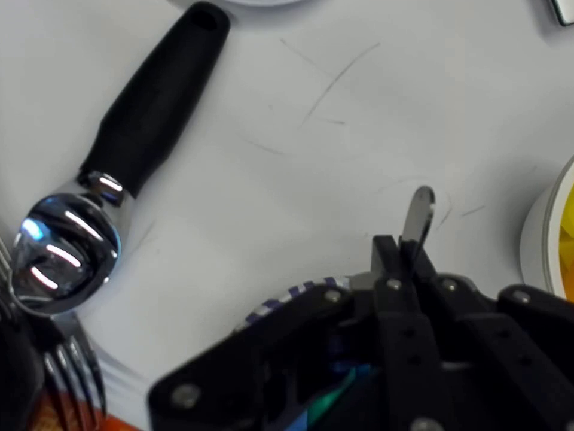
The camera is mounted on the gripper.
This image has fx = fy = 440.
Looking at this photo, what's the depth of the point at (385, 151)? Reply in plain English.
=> 27.9 cm from the camera.
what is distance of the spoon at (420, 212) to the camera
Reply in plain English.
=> The spoon at (420, 212) sits about 16.4 cm away.
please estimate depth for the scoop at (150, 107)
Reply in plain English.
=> The scoop at (150, 107) sits about 22.8 cm away.
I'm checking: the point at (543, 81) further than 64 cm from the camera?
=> No
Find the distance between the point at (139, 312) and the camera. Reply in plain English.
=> 24.0 cm, roughly.
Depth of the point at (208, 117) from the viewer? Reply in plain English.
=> Around 25.7 cm.
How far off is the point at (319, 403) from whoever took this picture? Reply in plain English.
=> Approximately 11.4 cm.
